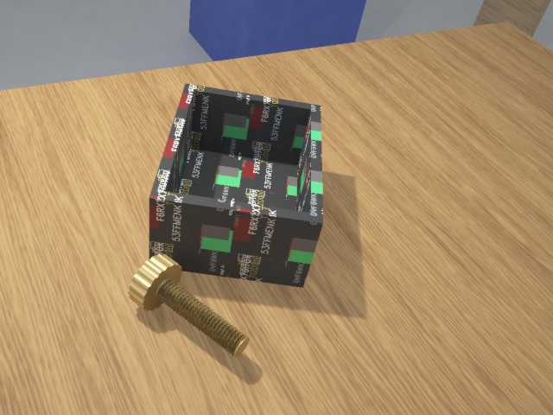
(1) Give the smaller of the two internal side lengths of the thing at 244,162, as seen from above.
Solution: roughly 10.1 cm
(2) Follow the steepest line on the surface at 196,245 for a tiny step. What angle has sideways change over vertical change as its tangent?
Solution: roughly 0°
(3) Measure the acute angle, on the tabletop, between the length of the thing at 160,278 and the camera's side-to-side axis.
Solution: roughly 36°
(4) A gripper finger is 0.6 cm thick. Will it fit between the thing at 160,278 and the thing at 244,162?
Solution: yes
